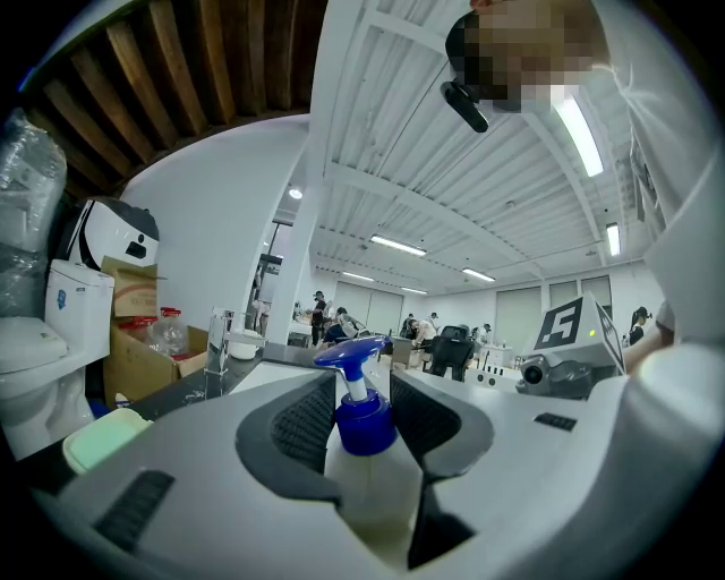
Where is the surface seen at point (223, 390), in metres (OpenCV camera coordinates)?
(-0.306, 0.224, 0.284)

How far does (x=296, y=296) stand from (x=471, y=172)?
101.97 inches

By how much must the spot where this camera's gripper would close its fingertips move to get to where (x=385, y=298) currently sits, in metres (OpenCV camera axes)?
(0.671, 0.215, 4.819)

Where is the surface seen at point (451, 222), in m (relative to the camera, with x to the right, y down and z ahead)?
(1.367, -1.027, 2.360)

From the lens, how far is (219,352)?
1.109 ft

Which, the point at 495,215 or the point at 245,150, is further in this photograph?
the point at 495,215

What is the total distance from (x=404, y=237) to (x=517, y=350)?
4170mm

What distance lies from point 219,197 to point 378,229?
110.96 inches

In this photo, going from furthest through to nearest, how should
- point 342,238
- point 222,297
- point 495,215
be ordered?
1. point 342,238
2. point 495,215
3. point 222,297

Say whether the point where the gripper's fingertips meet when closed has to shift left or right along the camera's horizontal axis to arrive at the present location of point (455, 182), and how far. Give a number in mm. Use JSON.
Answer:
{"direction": "right", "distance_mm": 1205}

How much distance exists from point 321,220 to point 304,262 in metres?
1.736

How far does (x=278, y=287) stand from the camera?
1823 millimetres

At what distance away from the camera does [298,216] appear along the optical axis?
6.549ft

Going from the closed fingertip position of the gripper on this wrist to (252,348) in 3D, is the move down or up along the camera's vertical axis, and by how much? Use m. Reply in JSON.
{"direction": "down", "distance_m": 0.150}

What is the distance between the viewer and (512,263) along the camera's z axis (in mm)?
3289

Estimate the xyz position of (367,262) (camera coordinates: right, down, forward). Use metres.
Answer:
(0.141, -0.733, 4.575)

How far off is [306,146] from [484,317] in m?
5.456

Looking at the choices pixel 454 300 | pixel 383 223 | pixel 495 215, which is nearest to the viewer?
pixel 495 215

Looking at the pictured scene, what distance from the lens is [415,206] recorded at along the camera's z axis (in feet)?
7.204

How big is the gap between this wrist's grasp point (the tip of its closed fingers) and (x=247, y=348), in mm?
567

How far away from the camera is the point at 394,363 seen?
3.799 m

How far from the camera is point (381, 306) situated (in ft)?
15.932

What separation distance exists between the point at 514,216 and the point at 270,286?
7264 millimetres

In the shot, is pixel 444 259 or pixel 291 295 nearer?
pixel 291 295

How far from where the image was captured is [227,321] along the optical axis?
1.187 feet

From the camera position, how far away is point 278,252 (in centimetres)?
624.3

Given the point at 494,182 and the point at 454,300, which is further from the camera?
the point at 454,300
